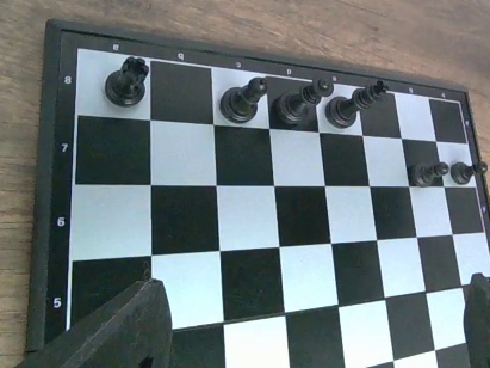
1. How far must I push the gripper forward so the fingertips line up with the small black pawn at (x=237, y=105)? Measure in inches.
5.9 inches.
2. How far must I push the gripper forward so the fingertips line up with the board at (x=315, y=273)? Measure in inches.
4.7 inches.
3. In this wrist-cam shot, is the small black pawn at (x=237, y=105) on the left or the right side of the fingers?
Left.
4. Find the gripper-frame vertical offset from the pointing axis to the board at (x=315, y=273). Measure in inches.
Down: 3.8 inches.
